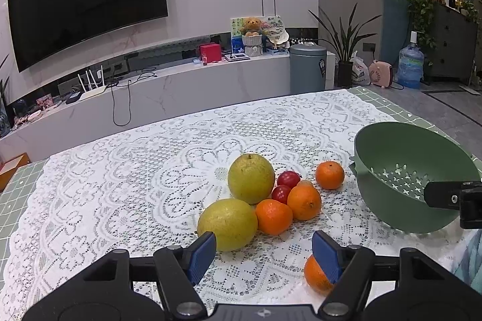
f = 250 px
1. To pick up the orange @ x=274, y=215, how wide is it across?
0.044 m.
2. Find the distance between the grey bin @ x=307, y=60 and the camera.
1.450 m.
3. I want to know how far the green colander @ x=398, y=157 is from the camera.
0.381 m.
